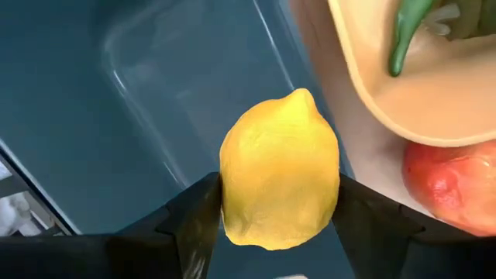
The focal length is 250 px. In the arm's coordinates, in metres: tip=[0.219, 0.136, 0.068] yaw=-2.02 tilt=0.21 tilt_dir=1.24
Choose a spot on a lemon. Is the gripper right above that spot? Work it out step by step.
Lemon: pixel (280, 180)
Going straight down, the gripper lands at: (275, 183)
Offset right in the picture: about 0.004 m
Offset up in the picture: about 0.015 m
Picture right, in the arm's axes = (cos(yaw), sin(yaw)) = (cos(-2.02), sin(-2.02)) = (-0.434, -0.901)
Picture up, in the arm's axes = (-sin(yaw), cos(yaw)) = (0.901, -0.434)
Move = offset right * picture right + offset up * picture up = 0.004 * (-0.434, -0.901) + 0.015 * (0.901, -0.434) = (0.012, -0.010) m
Target = tip + move = (0.219, 0.136) + (0.012, -0.010) = (0.231, 0.126) m
Distance to move = sqrt(0.012^2 + (-0.010)^2) = 0.016 m
Lined up (within 0.02 m)? 0.016 < 0.02, so yes
